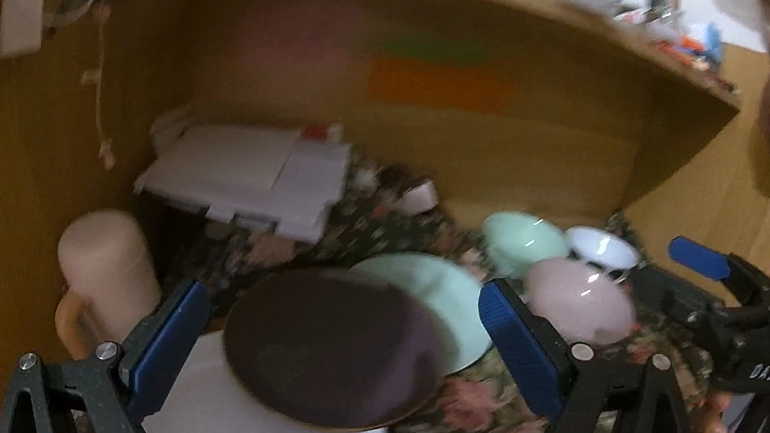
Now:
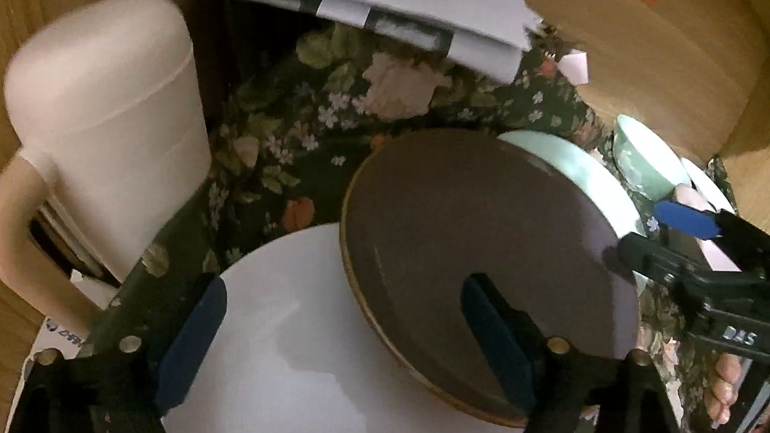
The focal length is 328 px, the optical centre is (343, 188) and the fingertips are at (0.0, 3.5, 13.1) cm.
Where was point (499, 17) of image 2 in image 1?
[311, 200]
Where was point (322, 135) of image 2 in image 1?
[231, 278]
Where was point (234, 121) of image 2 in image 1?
[175, 272]
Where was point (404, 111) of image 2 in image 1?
[277, 260]
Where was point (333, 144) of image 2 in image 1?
[239, 283]
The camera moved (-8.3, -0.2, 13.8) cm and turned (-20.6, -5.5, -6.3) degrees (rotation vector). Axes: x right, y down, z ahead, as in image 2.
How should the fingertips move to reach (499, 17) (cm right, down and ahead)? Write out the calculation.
Match in image 1: (311, 200)
Lens distortion: too large to triangulate
Depth ~ 14.6 cm
Right of the camera ~ 8.4 cm
Down from the camera ~ -9.3 cm
From the fingertips = (right, down, depth) - fingertips = (8.4, -9.3, 14.6) - (0.0, 3.5, 13.1) = (8.4, -12.8, 1.5) cm
If I closed now, would that point be between the fingertips? no
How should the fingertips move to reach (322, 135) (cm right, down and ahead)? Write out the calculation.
Match in image 1: (231, 278)
Lens distortion: too large to triangulate
Depth ~ 24.4 cm
Right of the camera = (x - centre x) * depth / focal length = (322 - 343) * 24.4 / 328 = -1.6 cm
Down from the camera = (y - centre y) * depth / focal length = (135 - 188) * 24.4 / 328 = -3.9 cm
From the fingertips = (right, down, depth) - fingertips = (-1.6, -3.9, 24.4) - (0.0, 3.5, 13.1) = (-1.6, -7.4, 11.3) cm
If I closed now, would that point be between the fingertips? no
